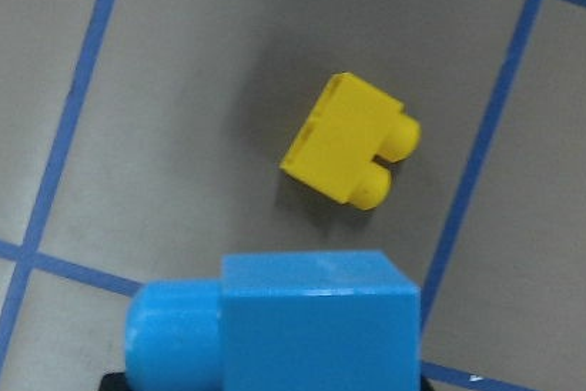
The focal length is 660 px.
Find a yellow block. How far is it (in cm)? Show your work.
Location: (357, 124)
Endpoints: (325, 194), (384, 93)
Apparent span = sqrt((384 - 325)**2 + (194 - 93)**2) = 117 px
Real span ~ 6.3 cm
Depth = focal length * real span / apparent span = 660 * 6.3 / 117 = 35.5 cm
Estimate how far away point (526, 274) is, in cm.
40.5
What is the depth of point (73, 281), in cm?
39.4
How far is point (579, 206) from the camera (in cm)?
40.2
